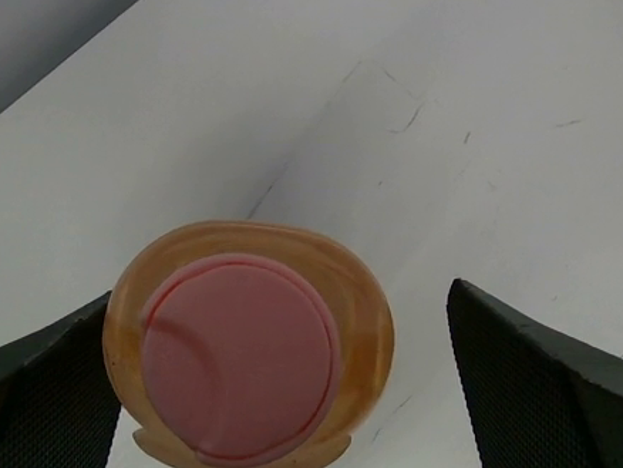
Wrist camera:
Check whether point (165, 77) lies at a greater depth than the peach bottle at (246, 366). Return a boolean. true
